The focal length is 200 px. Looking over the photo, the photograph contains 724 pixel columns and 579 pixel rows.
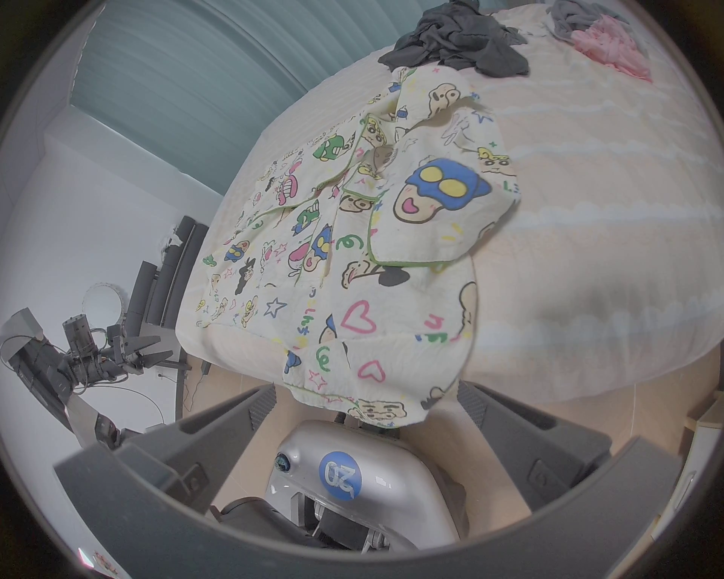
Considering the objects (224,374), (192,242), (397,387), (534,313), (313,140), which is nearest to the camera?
(534,313)

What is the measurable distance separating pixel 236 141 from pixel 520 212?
223.6 cm

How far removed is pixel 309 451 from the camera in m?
0.32

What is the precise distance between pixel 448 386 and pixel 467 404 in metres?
0.02

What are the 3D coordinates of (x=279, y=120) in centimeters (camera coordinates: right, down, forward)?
(-47.6, -98.0, 85.5)

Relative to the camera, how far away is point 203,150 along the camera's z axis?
4.402 ft

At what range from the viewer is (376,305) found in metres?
0.11

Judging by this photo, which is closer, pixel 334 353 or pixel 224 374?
pixel 334 353

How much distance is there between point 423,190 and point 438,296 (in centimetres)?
5.9

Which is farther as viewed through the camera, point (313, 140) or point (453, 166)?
point (313, 140)

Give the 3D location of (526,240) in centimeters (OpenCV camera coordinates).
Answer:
(10.8, -3.2, 10.2)

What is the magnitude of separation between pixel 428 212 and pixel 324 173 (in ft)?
0.70

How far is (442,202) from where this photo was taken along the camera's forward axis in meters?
0.09

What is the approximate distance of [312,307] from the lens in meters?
0.17

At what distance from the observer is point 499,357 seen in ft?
0.31

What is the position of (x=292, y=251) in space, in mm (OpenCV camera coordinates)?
(-82, -45, 223)

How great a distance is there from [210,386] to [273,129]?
1740 mm

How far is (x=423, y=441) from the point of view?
0.42m

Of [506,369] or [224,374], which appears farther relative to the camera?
[224,374]

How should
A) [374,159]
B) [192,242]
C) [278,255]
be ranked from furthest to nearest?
[192,242] → [278,255] → [374,159]

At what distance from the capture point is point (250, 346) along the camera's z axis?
0.23 metres

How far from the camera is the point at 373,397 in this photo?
0.13 meters

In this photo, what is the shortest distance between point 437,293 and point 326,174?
23.0cm
